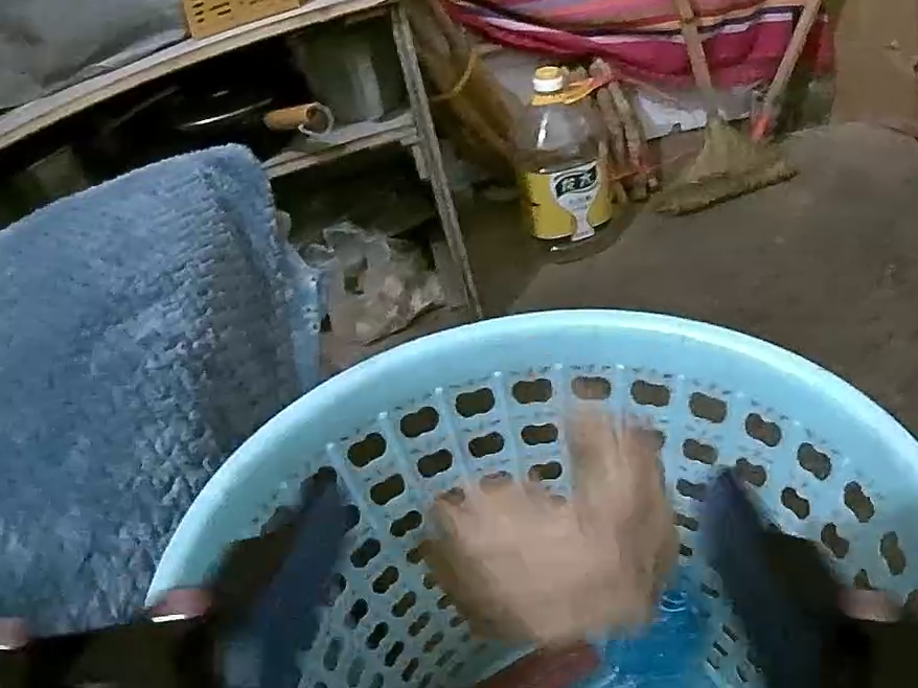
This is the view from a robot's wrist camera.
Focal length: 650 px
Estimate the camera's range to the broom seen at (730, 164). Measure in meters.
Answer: approximately 1.222m
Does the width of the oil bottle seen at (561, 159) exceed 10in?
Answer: no
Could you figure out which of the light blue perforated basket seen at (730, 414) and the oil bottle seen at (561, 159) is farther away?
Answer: the oil bottle
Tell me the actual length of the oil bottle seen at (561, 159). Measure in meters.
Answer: approximately 0.334m
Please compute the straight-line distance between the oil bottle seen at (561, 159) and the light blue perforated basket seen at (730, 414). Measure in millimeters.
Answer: approximately 872mm
